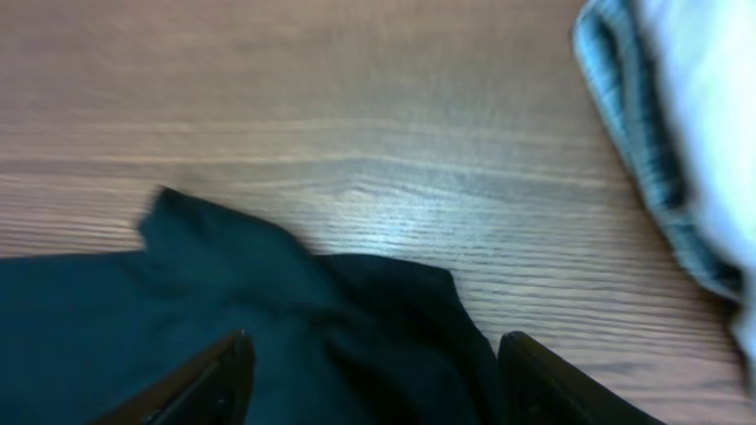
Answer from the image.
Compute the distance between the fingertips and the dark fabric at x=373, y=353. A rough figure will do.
117 mm

